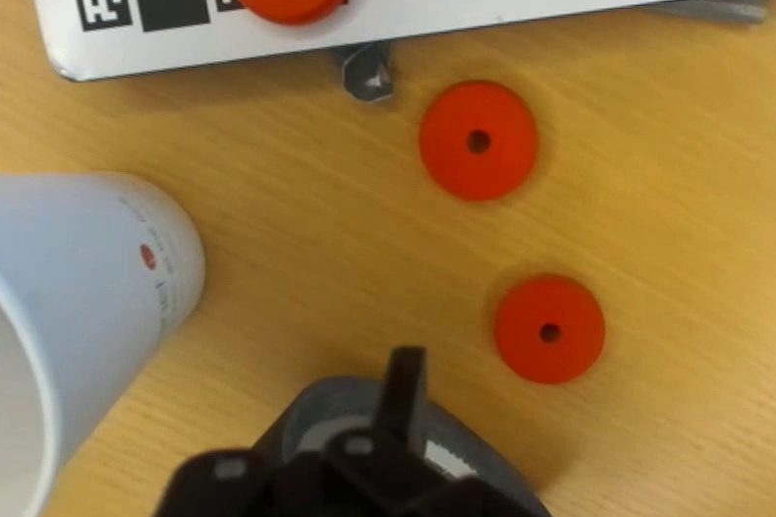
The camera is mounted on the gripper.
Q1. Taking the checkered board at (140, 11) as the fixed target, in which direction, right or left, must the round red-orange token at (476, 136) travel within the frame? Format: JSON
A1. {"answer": "left"}

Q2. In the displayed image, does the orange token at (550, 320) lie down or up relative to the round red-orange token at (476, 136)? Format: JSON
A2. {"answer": "down"}

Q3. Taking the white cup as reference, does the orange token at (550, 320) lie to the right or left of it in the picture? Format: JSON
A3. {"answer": "right"}

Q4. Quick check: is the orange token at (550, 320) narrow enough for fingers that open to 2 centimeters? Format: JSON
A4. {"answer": false}

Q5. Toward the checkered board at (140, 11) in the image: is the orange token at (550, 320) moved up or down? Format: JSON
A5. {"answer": "up"}

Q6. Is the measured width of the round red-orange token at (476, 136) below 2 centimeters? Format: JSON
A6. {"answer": false}

